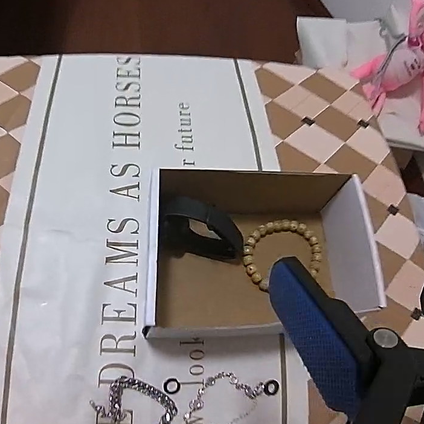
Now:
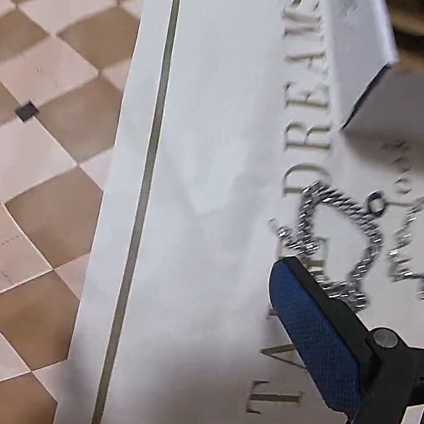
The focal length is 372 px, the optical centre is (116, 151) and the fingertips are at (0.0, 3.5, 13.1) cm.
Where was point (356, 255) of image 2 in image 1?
[155, 420]
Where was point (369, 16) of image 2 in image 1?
[146, 272]
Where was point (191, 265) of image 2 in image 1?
out of view
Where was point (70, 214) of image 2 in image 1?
out of view
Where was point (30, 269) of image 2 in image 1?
out of view
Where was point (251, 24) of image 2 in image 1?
[82, 252]
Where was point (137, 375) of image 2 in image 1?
out of view
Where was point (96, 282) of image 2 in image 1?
out of view
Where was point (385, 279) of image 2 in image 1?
out of view
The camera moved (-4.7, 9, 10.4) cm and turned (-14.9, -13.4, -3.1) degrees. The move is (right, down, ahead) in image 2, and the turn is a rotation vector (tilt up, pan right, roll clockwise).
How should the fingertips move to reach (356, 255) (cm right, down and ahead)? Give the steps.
Same point in image 1: (155, 420)
Lens distortion: too large to triangulate
Depth by eye ≈ 16.1 cm
Right of the camera ≈ 12.7 cm
Down from the camera ≈ 5.5 cm
From the fingertips = (right, down, depth) − fingertips = (12.7, 5.5, 16.1) − (0.0, 3.5, 13.1) = (12.7, 2.0, 3.0) cm
Between the fingers? no
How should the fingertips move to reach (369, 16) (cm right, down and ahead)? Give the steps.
Same point in image 1: (146, 272)
Lens distortion: too large to triangulate
Depth by eye ≈ 13.9 cm
Right of the camera ≈ 12.2 cm
Down from the camera ≈ -6.5 cm
From the fingertips = (right, down, depth) − fingertips = (12.2, -6.5, 13.9) − (0.0, 3.5, 13.1) = (12.2, -10.0, 0.8) cm
Between the fingers? no
